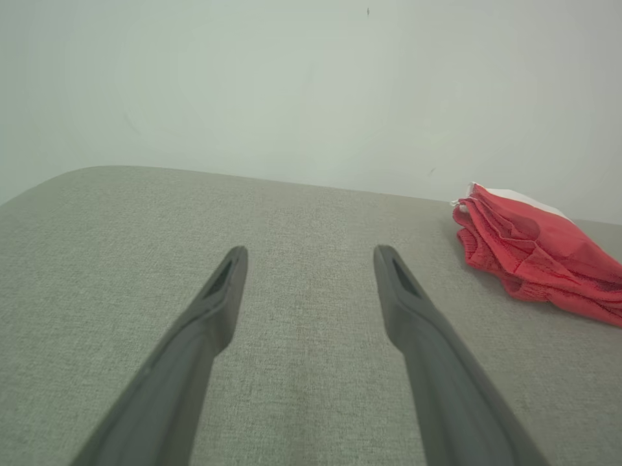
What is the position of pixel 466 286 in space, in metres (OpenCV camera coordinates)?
(0.142, 0.049, 0.285)

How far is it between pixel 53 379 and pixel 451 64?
659mm

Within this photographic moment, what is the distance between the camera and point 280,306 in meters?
0.238

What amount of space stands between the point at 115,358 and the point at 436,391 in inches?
7.89

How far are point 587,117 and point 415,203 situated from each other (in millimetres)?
437

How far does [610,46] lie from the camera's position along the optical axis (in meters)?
0.529

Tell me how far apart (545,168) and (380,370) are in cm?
64.6

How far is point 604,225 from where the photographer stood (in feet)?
1.632

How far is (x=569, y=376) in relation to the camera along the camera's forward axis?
220 millimetres

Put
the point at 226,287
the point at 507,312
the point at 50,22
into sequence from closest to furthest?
the point at 226,287, the point at 507,312, the point at 50,22

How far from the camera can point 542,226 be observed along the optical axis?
0.280 metres

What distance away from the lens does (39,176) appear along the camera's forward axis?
2.003 feet

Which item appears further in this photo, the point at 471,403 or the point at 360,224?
the point at 360,224

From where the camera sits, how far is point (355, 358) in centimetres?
21.0

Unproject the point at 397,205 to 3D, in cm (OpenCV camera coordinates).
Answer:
(11.8, -3.8, 43.2)

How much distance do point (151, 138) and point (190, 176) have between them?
0.711ft

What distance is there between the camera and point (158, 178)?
16.66 inches

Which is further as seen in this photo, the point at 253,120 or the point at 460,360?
the point at 253,120

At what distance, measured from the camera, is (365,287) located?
26.7 centimetres

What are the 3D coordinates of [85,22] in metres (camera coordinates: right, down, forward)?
(-0.367, -0.343, 0.497)

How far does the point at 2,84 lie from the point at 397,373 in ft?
2.555

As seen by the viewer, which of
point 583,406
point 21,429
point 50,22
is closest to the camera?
point 21,429

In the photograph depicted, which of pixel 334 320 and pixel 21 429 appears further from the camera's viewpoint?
pixel 334 320
